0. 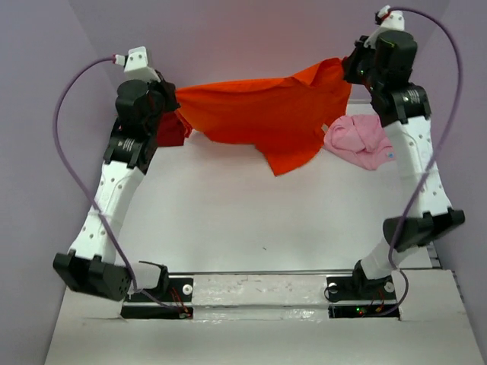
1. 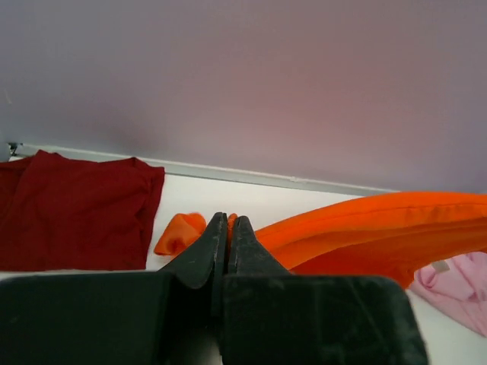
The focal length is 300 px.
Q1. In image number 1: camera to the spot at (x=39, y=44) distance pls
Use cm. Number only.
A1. 42.7

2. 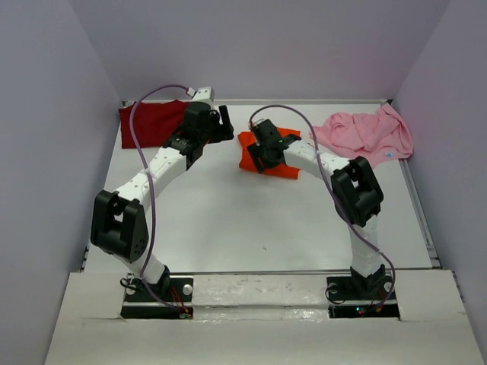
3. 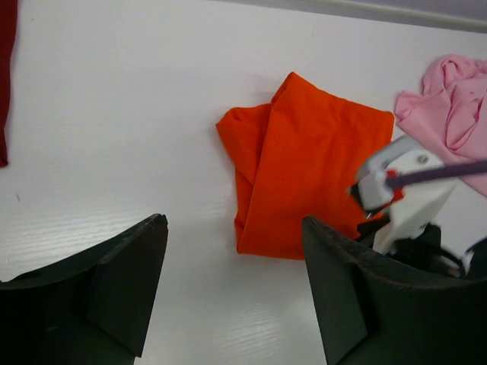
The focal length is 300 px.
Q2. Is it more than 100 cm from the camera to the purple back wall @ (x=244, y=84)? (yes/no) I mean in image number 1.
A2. No

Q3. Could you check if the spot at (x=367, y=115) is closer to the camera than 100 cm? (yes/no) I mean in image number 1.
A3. Yes

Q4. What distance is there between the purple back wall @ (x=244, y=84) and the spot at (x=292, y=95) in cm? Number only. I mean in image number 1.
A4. 8.9

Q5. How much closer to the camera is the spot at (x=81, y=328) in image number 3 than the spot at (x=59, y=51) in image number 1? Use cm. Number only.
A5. 36.8

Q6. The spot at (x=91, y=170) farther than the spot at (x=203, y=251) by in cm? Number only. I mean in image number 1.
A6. 45.8

